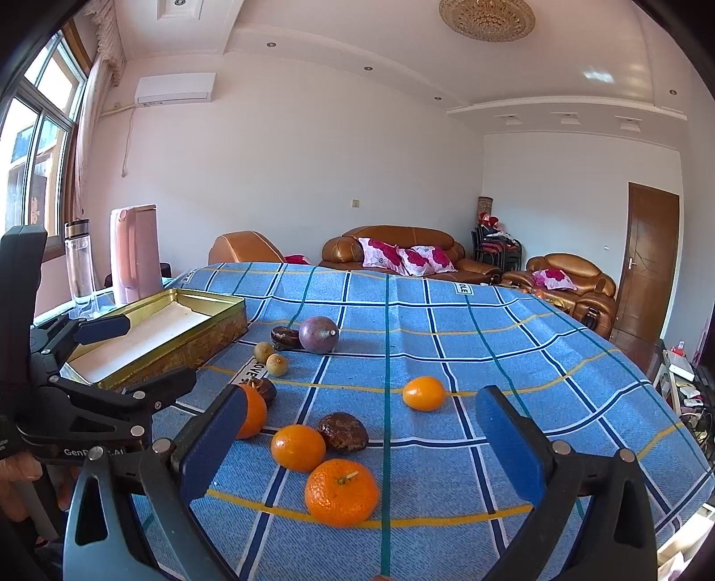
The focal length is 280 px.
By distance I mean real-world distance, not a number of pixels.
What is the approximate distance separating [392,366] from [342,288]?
0.230 m

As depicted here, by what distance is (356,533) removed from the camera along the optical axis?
0.128 metres

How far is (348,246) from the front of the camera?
8.895 ft

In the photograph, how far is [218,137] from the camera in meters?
1.955

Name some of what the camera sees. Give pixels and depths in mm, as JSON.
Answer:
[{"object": "purple passion fruit", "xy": [318, 334], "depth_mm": 337}, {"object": "pink kettle", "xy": [134, 253], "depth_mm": 427}, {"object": "gold tin tray", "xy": [210, 333], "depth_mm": 318}]

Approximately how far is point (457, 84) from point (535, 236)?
2.467 m

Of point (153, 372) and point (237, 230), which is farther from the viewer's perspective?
point (237, 230)

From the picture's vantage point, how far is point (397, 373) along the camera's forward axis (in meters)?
0.314

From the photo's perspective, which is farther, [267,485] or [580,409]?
[580,409]

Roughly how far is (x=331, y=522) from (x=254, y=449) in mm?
96

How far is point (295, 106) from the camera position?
2228 mm

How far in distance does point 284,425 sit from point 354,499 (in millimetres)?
114

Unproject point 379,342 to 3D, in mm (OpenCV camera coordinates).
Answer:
(27, 50, 397)

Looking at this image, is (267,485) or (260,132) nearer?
(267,485)

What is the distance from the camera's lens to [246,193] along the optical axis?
2.311 m

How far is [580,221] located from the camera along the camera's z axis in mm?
2813

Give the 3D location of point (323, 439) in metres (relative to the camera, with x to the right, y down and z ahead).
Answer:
(-0.027, 0.096, 0.182)

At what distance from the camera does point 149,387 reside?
11.0 centimetres
